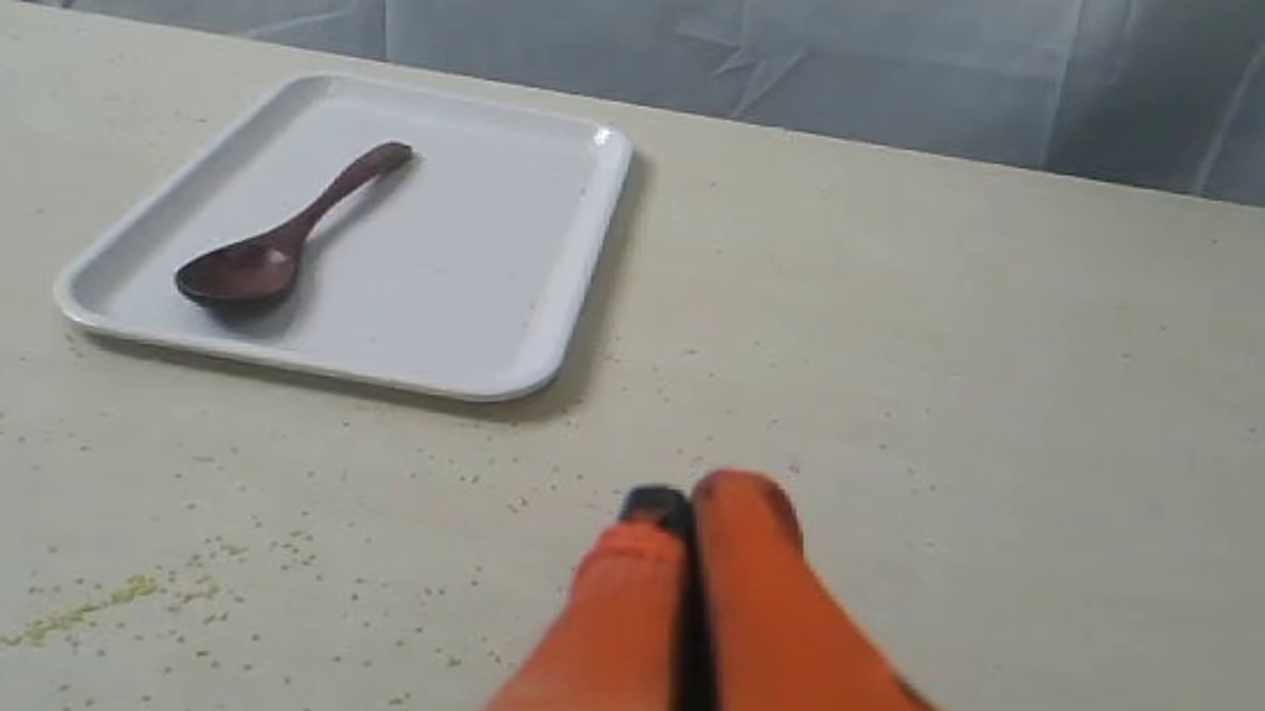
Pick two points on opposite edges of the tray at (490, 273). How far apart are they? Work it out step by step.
True span ≈ 19.5 cm
Edge pixels: (154, 192), (595, 271)
Span in the image = sqrt((595 - 154)^2 + (271 - 192)^2) = 448 px
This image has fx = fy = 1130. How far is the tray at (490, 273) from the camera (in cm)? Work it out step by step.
Depth = focal length * true span / span in the image = 1130 * 19.5 / 448 = 49.2 cm
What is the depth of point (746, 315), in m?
0.506
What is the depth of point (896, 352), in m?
0.499
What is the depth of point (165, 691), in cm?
30.6
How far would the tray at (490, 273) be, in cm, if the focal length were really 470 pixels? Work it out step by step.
Depth = focal length * true span / span in the image = 470 * 19.5 / 448 = 20.5 cm
